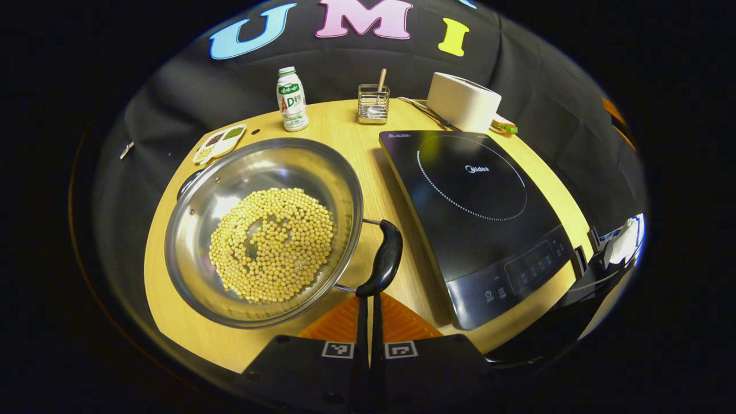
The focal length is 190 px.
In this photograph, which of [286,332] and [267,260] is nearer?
[286,332]

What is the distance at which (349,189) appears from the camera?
202 mm

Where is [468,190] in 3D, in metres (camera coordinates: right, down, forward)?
(0.139, -0.031, 0.226)

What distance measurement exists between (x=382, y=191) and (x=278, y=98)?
0.349 metres

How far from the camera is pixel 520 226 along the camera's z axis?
0.191 meters

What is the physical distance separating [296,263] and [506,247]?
0.257 m

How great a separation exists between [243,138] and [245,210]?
0.324 m

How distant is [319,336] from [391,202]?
0.230 metres

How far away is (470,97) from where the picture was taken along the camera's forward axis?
1.019ft

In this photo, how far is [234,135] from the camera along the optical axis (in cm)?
37.6

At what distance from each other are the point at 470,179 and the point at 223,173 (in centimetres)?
39.3

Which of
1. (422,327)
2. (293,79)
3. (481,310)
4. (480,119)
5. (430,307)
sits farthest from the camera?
(480,119)

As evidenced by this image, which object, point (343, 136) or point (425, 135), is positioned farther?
point (343, 136)

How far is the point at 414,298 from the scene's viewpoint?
19.2 cm

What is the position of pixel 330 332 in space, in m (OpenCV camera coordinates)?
(-0.021, 0.077, 0.079)

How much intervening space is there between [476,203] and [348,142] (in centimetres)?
28.8

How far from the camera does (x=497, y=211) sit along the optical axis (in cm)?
20.6

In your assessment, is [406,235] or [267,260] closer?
[267,260]

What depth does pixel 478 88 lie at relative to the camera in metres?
0.284

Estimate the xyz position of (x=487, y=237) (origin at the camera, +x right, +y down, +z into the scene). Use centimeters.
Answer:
(14.1, 3.8, 18.4)

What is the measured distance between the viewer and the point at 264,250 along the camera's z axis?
0.676 ft

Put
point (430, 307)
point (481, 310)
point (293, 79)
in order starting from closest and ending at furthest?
point (481, 310), point (430, 307), point (293, 79)

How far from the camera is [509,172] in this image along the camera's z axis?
0.255 metres
